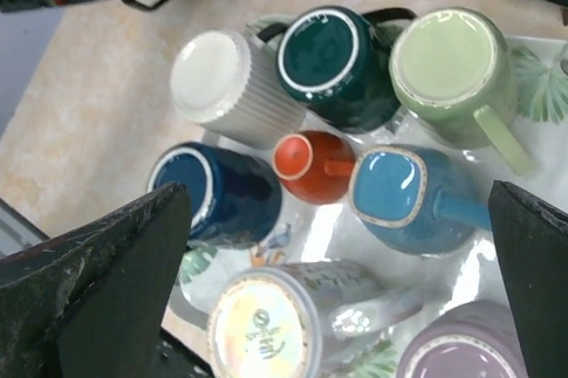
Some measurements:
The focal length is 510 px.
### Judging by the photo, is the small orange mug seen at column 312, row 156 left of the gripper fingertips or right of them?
Left

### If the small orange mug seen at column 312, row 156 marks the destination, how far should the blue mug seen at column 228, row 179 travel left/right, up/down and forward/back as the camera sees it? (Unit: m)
0.068 m right, then 0.019 m up, then 0.006 m back

